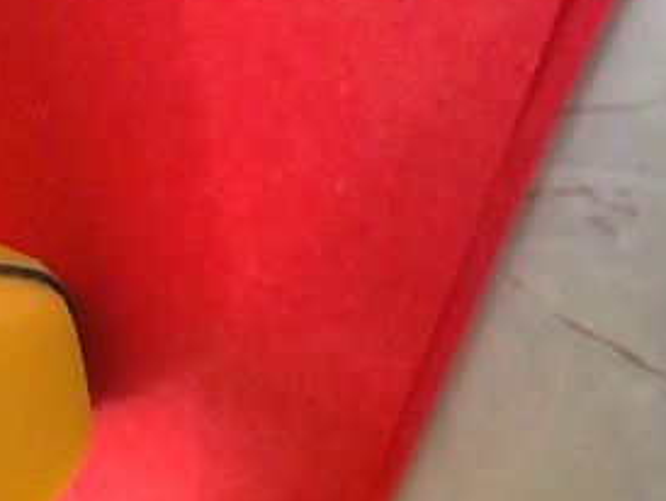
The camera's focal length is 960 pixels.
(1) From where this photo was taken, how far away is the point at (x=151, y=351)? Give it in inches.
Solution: About 3.0 inches from the camera.
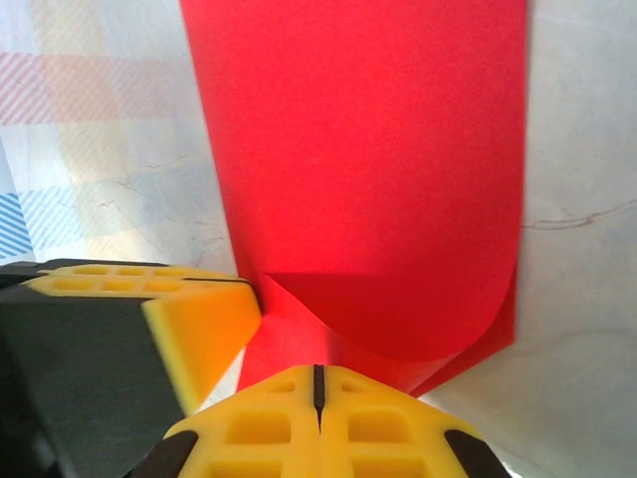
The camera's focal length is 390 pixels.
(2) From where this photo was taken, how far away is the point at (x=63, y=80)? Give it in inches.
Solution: About 9.1 inches from the camera.
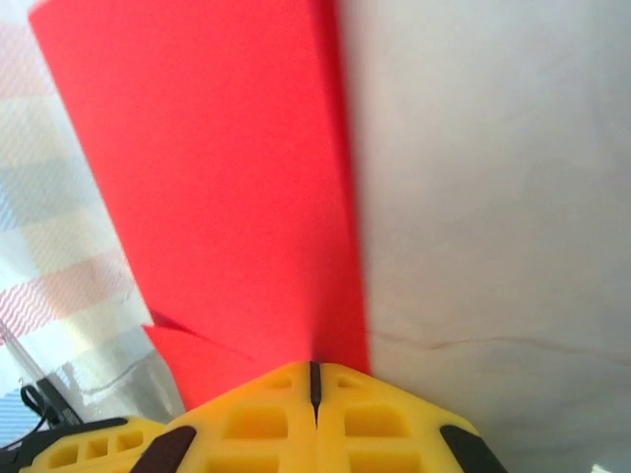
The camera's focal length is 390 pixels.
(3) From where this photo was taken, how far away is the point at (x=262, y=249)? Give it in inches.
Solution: About 3.4 inches from the camera.
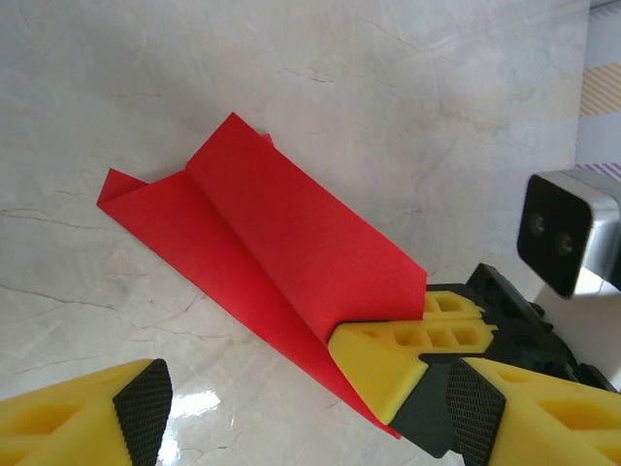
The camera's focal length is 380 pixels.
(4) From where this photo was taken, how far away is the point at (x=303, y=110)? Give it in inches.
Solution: About 7.5 inches from the camera.
